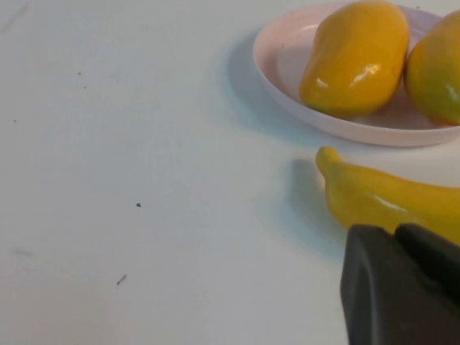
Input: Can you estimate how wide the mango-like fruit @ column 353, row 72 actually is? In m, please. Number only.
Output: 0.061
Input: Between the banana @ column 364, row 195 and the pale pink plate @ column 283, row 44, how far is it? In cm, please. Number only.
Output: 19.9
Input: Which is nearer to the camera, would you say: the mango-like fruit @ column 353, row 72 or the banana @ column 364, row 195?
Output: banana
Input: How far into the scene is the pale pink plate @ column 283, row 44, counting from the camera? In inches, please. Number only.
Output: 16.1
